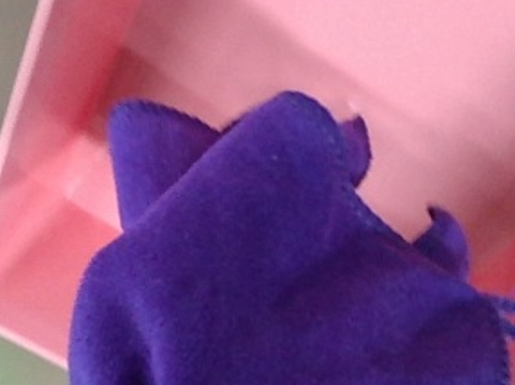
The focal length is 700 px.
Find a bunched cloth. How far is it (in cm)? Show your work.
Pixel: (273, 341)
Edges: (71, 342), (504, 318)
Apparent span = √((504 - 71)² + (342 - 318)²) = 434 px
True span ≈ 9.9 cm
Distance = focal length · true span / apparent span = 700 · 9.9 / 434 = 16.0 cm
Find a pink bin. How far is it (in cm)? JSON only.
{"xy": [31, 160], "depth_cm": 31.4}
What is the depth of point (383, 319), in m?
0.156
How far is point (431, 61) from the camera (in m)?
0.301
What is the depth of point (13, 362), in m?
0.543
